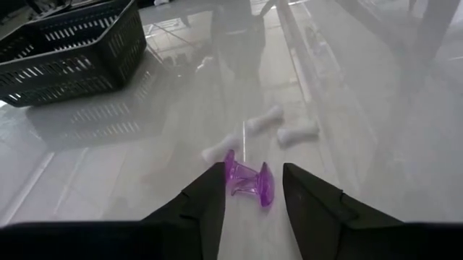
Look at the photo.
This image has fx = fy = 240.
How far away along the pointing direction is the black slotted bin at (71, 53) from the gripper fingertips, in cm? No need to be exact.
About 10 centimeters
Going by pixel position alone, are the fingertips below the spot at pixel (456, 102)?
Yes
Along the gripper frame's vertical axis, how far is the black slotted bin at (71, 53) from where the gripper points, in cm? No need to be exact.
5 centimeters up
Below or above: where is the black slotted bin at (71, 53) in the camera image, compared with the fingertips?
Above
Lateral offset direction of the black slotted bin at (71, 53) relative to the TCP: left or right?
Left
